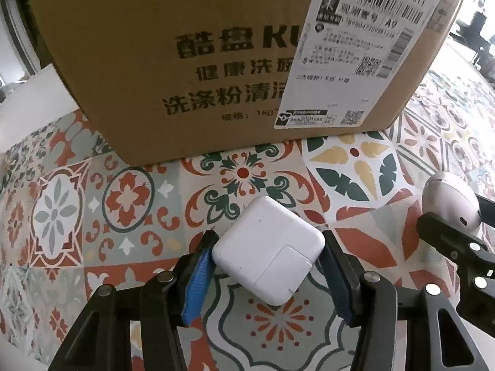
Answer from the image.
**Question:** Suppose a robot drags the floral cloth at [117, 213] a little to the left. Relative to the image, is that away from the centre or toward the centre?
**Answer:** Away from the centre

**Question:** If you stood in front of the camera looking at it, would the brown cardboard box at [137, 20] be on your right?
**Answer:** Yes

